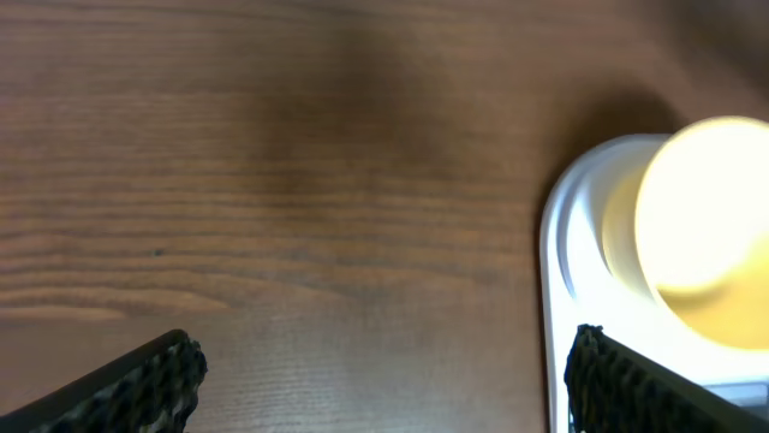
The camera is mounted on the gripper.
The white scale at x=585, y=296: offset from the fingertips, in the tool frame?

Right 120 millimetres; down 74 millimetres; forward 118 millimetres

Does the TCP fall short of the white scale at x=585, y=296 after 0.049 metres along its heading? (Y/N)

Y

